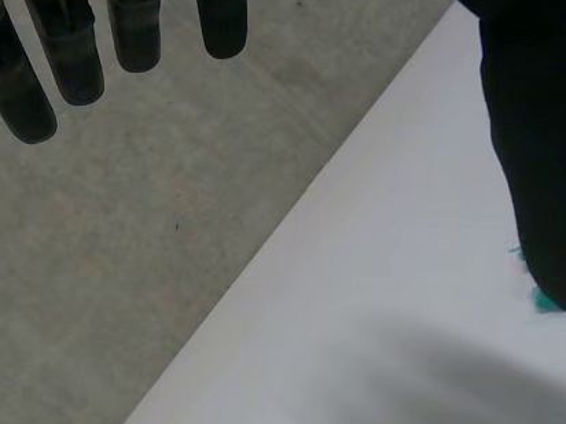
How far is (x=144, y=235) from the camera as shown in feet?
2.116

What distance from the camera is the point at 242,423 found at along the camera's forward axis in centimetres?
40.8

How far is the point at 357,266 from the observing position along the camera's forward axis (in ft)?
1.452

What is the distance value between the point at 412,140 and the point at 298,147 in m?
0.197

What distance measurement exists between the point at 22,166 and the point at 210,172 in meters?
0.218

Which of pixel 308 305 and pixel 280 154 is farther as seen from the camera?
pixel 280 154

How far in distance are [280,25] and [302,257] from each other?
306 millimetres

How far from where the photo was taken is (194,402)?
506mm

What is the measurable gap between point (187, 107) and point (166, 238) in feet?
0.522

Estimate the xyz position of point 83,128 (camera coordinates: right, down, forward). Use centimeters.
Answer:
(-23.1, -9.7, 61.8)

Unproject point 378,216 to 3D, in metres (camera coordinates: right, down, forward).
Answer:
(0.082, 0.004, 0.477)

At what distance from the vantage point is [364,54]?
0.717 m

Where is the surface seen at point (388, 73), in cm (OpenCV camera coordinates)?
(13.5, -17.8, 72.7)

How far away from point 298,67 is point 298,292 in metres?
0.320

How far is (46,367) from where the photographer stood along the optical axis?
617 mm

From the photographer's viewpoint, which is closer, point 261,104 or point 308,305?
point 308,305

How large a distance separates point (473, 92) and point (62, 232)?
46.0cm

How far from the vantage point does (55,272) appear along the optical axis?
0.616m

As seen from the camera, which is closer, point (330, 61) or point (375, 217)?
point (375, 217)

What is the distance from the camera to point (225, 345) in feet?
1.793

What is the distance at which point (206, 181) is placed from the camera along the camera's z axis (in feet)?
2.180
